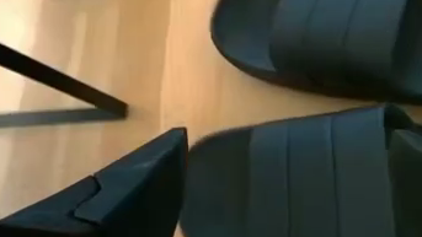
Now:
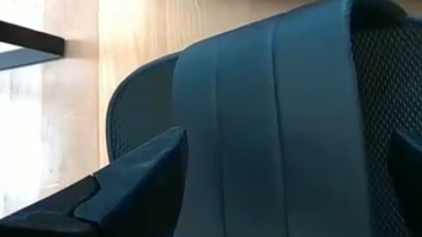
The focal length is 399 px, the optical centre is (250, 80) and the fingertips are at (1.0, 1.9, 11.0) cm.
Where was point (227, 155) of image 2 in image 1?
[294, 206]
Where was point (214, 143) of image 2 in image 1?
[285, 198]
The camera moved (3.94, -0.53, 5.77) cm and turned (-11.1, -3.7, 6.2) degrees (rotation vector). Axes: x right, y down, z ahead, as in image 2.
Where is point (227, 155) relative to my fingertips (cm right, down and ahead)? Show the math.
Match in image 1: (294, 206)
Lens distortion: small
Corrected for the turn = (294, 206) rotated by (11.1, 3.7, -6.2) degrees = (327, 119)
Shift in x = 327 - 227 = 100 px
Pixels from centre = 327 - 250 = 77 px
Depth = (focal length · move right - pixels from centre · move ahead) / shift = (399 · 3.94 - 77 · 5.77) / 100 = (1572.06 - 444.29) / 100 = 1127.77 / 100 = 11.3 cm
Right of the camera = (x - centre x) · depth / focal length = (227 - 250) · 11.3 / 399 = -0.7 cm
Down from the camera = (y - centre y) · depth / focal length = (155 - 80) · 11.3 / 399 = 2.1 cm
From the fingertips = (right, down, depth) - fingertips = (-0.7, 2.1, 11.3) - (1.0, 1.9, 11.0) = (-1.7, 0.2, 0.3) cm
Between the fingers? yes
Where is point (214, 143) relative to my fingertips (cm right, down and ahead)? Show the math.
Match in image 1: (285, 198)
Lens distortion: small
Corrected for the turn = (285, 198) rotated by (11.1, 3.7, -6.2) degrees = (318, 113)
Shift in x = 318 - 214 = 104 px
Pixels from centre = 318 - 250 = 68 px
Depth = (focal length · move right - pixels from centre · move ahead) / shift = (399 · 3.94 - 68 · 5.77) / 104 = (1572.06 - 392.36) / 104 = 1179.7 / 104 = 11.3 cm
Right of the camera = (x - centre x) · depth / focal length = (214 - 250) · 11.3 / 399 = -1.0 cm
Down from the camera = (y - centre y) · depth / focal length = (143 - 80) · 11.3 / 399 = 1.8 cm
From the fingertips = (right, down, depth) - fingertips = (-1.0, 1.8, 11.3) - (1.0, 1.9, 11.0) = (-2.0, -0.1, 0.3) cm
Between the fingers? maybe
